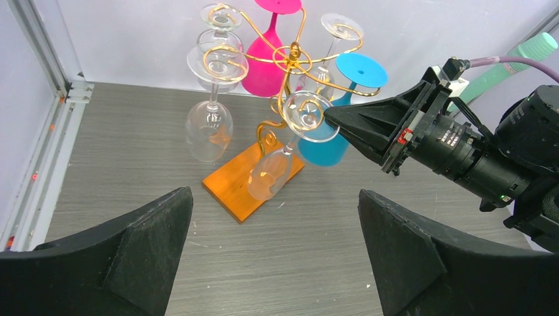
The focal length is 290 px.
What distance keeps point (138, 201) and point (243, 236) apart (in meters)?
0.215

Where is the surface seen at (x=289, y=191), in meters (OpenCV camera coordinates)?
(0.023, 0.076, 0.652)

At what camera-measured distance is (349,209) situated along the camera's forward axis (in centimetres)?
66.6

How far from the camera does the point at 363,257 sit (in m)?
0.609

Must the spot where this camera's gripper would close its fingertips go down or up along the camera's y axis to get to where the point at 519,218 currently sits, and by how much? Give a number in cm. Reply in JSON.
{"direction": "down", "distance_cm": 4.0}

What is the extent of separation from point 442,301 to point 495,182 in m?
0.264

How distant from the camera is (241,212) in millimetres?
572

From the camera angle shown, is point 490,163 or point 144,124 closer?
point 490,163

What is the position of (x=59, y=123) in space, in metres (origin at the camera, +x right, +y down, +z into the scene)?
(-0.474, -0.076, 0.607)

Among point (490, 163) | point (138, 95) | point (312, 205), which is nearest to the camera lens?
point (490, 163)

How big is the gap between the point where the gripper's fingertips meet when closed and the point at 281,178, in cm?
30.4

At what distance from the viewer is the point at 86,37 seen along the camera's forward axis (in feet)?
2.001

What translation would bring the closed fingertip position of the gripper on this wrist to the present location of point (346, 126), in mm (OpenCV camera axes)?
(77, -55, 166)

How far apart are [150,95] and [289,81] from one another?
1.374ft

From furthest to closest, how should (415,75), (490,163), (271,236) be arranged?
(415,75) > (271,236) > (490,163)

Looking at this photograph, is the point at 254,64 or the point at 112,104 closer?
the point at 254,64

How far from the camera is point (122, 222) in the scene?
96 mm

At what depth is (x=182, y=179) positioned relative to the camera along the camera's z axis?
60.1cm

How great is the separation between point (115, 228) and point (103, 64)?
72.8 cm

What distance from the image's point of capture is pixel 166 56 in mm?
675

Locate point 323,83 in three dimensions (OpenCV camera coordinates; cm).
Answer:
(5.8, -10.0, 37.8)

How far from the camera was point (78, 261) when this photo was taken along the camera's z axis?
65mm

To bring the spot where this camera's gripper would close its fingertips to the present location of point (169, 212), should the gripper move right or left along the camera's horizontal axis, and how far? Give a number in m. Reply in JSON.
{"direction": "left", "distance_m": 0.043}

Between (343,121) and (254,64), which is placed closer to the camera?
(343,121)

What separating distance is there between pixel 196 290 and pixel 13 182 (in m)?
0.383

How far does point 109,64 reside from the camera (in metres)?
0.670

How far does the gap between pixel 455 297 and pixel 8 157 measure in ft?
2.238
